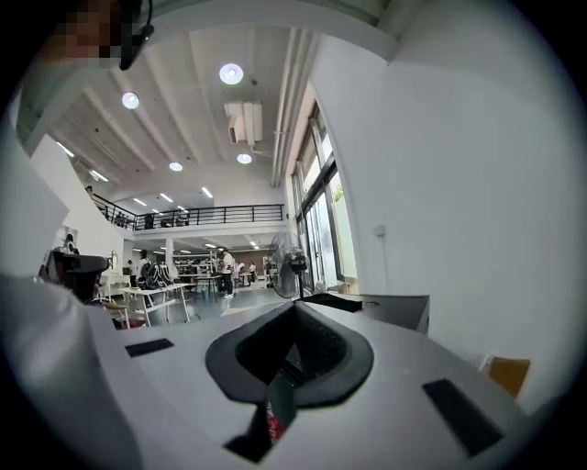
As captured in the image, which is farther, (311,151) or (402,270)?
(311,151)

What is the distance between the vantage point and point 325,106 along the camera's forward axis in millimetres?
1654

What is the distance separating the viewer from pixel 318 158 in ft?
9.054

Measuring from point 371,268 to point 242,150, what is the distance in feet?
21.169

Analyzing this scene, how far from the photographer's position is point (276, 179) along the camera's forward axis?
6.314m

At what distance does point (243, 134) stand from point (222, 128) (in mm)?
998

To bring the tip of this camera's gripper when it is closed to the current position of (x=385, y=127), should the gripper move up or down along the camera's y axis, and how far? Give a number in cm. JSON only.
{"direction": "up", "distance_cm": 87.3}

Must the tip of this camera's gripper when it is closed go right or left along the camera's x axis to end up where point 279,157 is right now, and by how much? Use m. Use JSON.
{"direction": "left", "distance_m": 0.589}

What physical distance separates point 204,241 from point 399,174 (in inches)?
310.20

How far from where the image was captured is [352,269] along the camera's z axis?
2005 millimetres

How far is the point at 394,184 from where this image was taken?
0.837 meters

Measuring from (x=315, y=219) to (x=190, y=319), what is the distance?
3.648m

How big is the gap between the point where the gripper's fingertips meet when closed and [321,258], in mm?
3113

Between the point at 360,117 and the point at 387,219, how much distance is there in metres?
1.012

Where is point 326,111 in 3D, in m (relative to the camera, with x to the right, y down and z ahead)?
(0.474, -1.844, 1.666)

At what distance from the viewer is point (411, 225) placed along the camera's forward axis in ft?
2.433

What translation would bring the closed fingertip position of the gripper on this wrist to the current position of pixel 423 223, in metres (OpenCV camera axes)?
(0.783, -0.112, 0.549)

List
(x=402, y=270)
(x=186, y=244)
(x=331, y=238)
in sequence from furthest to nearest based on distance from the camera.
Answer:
(x=186, y=244), (x=331, y=238), (x=402, y=270)

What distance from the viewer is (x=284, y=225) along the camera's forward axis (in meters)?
6.356

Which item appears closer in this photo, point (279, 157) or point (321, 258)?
point (321, 258)

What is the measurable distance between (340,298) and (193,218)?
286.50 inches

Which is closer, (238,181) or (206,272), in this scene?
(206,272)

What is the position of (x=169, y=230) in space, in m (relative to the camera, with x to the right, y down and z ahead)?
(-5.831, -0.109, 5.117)

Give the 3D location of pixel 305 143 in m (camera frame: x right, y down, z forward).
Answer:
(0.346, -2.784, 3.849)

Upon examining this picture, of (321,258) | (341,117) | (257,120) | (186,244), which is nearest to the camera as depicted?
(341,117)

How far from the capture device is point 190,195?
19.115ft

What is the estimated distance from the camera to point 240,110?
317.4 centimetres
